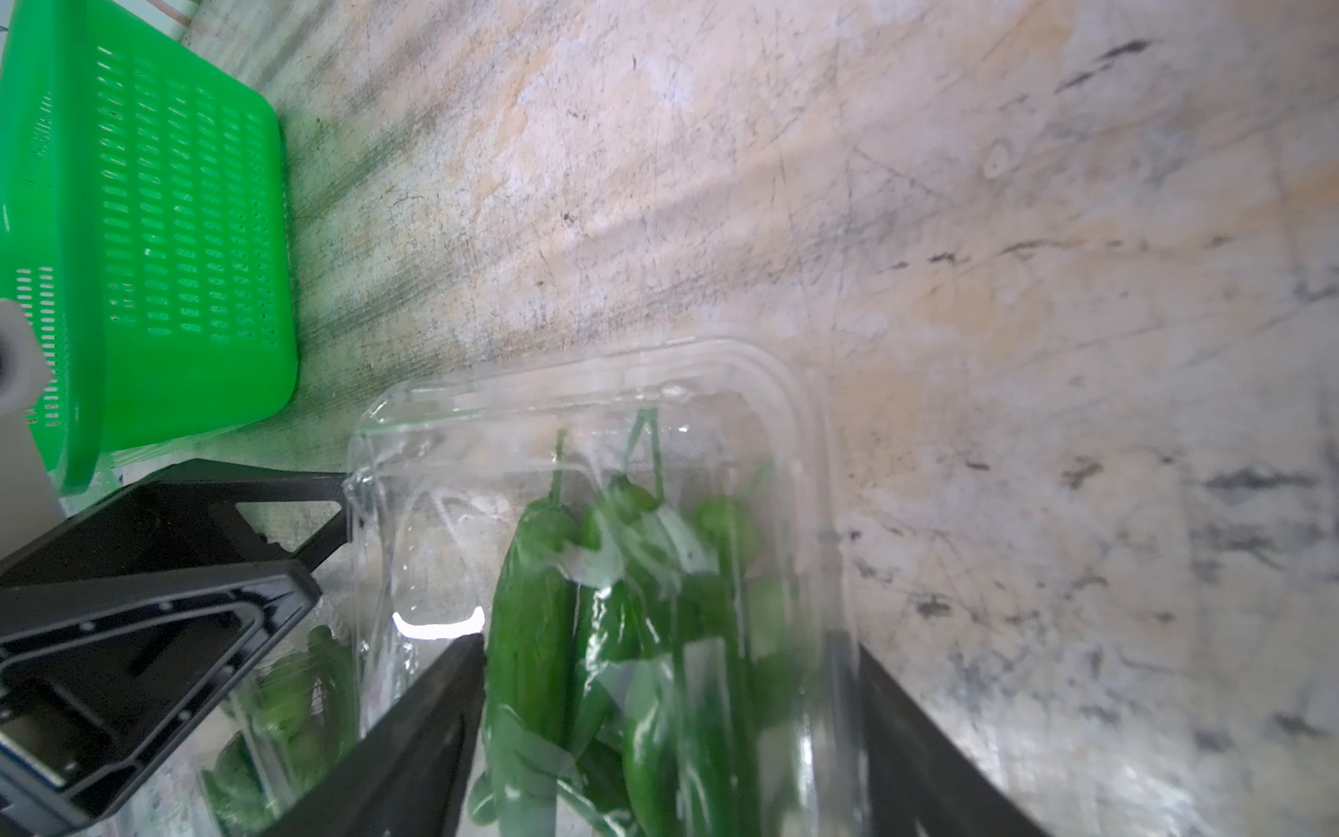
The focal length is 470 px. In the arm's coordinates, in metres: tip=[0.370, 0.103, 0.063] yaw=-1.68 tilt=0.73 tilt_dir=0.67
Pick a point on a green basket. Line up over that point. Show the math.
Green basket: pixel (141, 152)
Going straight down, the gripper lands at: (752, 586)
Gap right in the picture ≈ -0.292 m
Gap up in the picture ≈ 0.170 m
Picture right, in the arm's axes = (cos(yaw), sin(yaw)) = (cos(-1.68), sin(-1.68)) = (-0.109, -0.994)
Picture up, in the arm's axes = (-sin(yaw), cos(yaw)) = (0.994, -0.109)
Move = gap right × picture right + gap up × picture up = -0.292 × (-0.109, -0.994) + 0.170 × (0.994, -0.109) = (0.201, 0.272) m
New position = tip + move = (0.370, 0.103) + (0.201, 0.272) = (0.571, 0.375) m
Length of the move = √(0.201² + 0.272²) = 0.338 m
Lined up already (within 0.02 m)? 0.338 ≥ 0.02, so no
